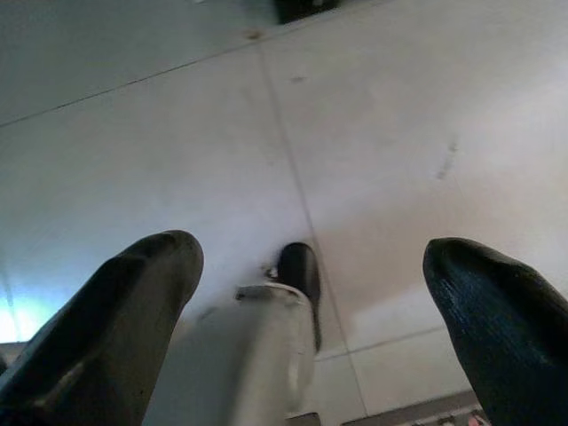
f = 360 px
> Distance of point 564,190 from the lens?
roughly 0.640 meters
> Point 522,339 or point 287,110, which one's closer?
point 522,339
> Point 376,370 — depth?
roughly 0.634 meters
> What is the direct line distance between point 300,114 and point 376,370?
roughly 0.479 meters
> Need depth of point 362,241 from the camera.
roughly 0.650 meters
